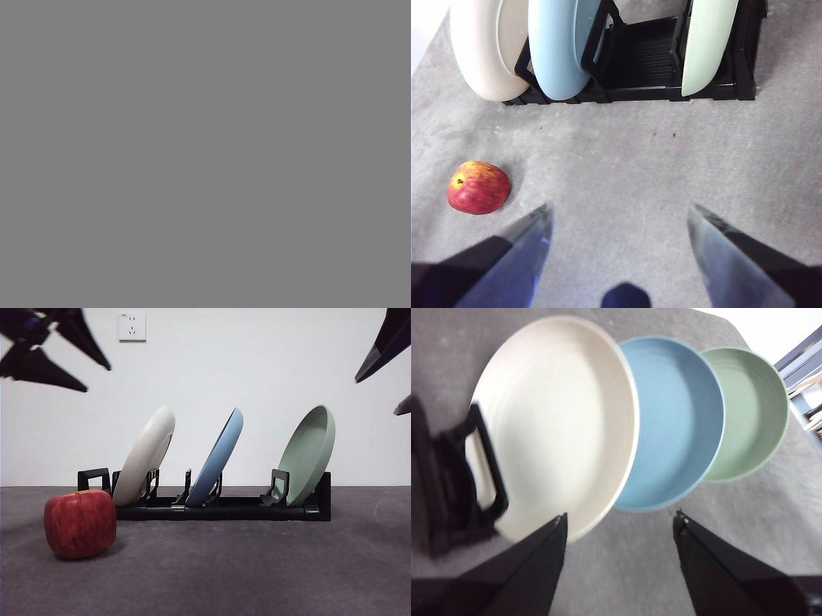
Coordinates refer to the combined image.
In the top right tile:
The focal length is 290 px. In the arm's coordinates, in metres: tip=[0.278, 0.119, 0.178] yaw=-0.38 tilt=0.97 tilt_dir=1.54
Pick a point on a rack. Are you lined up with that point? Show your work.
Rack: at (646, 63)
Going straight down, the gripper lands at: (702, 263)
Error right in the image ≈ -0.036 m
Error up in the image ≈ 0.248 m
Image right, in the arm's axes = (cos(yaw), sin(yaw)) = (cos(-0.38), sin(-0.38)) = (0.929, -0.371)
Image up, in the arm's axes = (-sin(yaw), cos(yaw)) = (0.371, 0.929)
Move = error right × image right + error up × image up = -0.036 × (0.929, -0.371) + 0.248 × (0.371, 0.929) = (0.059, 0.244) m
Goal = tip + move = (0.278, 0.119) + (0.059, 0.244) = (0.337, 0.363) m
Distance to move = √(0.059² + 0.244²) = 0.251 m
Lined up (within 0.02 m)? 0.251 ≥ 0.02, so no
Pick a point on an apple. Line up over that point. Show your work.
Apple: at (477, 187)
Going straight down, the gripper lands at: (702, 263)
Error right in the image ≈ -0.261 m
Error up in the image ≈ 0.101 m
Image right, in the arm's axes = (cos(yaw), sin(yaw)) = (cos(-0.38), sin(-0.38)) = (0.929, -0.371)
Image up, in the arm's axes = (-sin(yaw), cos(yaw)) = (0.371, 0.929)
Move = error right × image right + error up × image up = -0.261 × (0.929, -0.371) + 0.101 × (0.371, 0.929) = (-0.205, 0.191) m
Goal = tip + move = (0.278, 0.119) + (-0.205, 0.191) = (0.073, 0.310) m
Distance to move = √((-0.205)² + 0.191²) = 0.280 m
Lined up before the move (within 0.02 m)? 0.280 ≥ 0.02, so no
